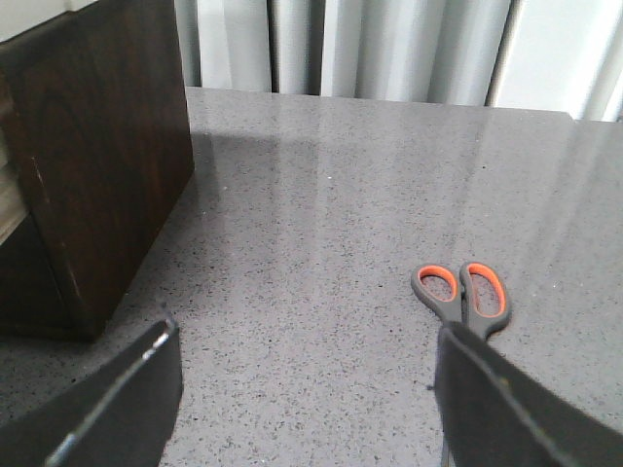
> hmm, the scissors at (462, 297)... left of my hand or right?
Right
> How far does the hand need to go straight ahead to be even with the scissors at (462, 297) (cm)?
24.9 centimeters
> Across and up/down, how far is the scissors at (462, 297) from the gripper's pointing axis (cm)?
12.5 centimeters right; 12.6 centimeters down
